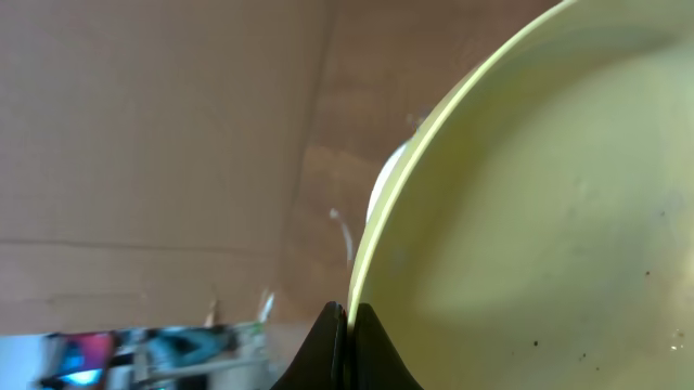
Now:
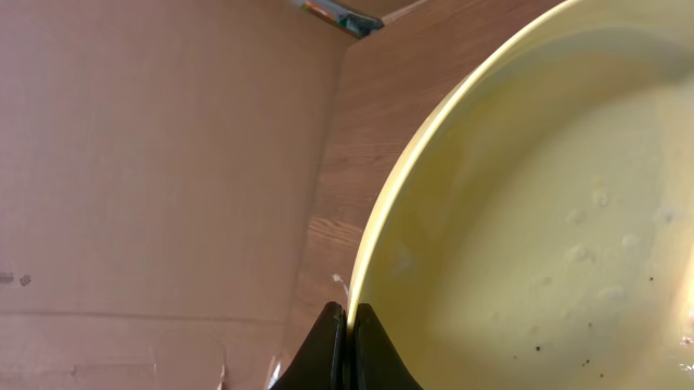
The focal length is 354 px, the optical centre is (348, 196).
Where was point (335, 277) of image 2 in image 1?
[332, 213]
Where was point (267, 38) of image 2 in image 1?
out of view
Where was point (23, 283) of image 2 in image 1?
out of view
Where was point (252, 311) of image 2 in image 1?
[242, 243]
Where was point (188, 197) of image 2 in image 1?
[165, 117]
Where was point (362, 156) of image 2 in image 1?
[370, 75]
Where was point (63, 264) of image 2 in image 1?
[23, 189]
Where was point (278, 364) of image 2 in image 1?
[270, 296]
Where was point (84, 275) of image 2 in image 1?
[50, 202]
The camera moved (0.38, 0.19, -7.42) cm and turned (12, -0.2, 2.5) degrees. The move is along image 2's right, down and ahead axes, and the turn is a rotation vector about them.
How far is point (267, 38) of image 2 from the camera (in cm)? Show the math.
In image 1: out of view, so can't triangulate
Estimated depth ≈ 69.3 cm
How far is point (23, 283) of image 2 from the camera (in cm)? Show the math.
In image 1: out of view, so can't triangulate
Estimated depth ≈ 51.3 cm
